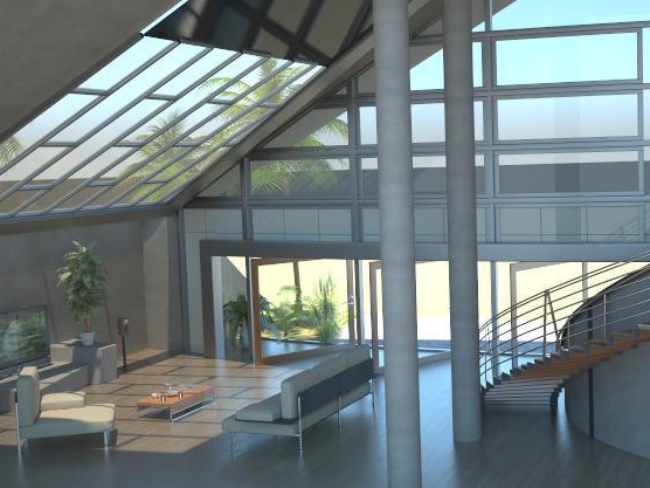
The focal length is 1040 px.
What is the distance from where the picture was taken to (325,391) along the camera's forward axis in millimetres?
14148

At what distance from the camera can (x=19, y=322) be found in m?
17.6

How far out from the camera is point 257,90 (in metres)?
16.2

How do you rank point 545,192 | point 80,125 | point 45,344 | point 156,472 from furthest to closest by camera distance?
point 45,344, point 545,192, point 80,125, point 156,472

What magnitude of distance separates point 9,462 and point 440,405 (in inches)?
237

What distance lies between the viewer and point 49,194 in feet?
53.1

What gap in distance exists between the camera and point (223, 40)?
13594 millimetres

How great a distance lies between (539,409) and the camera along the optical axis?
15.0 metres

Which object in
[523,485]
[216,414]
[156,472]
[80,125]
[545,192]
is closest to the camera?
[523,485]

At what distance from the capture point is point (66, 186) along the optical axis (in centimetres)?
1620

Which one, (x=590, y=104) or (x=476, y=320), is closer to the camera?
(x=476, y=320)

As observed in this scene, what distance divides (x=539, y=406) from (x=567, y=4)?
21.1ft

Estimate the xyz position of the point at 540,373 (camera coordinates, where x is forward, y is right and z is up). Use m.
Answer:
(13.09, 2.76, -1.66)

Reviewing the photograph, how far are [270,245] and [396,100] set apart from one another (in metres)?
8.38

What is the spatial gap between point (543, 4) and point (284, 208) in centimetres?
596

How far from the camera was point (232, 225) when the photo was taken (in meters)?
20.0

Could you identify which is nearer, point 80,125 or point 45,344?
point 80,125

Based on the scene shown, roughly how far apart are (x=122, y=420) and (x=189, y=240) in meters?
5.73

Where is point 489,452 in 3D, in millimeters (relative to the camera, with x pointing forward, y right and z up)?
(12942, 2071, -2628)

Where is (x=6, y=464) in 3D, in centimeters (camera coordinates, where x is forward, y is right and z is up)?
(1362, -402, -279)

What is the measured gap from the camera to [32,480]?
12844mm

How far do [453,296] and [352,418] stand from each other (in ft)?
9.05

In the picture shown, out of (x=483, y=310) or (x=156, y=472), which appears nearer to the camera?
(x=156, y=472)
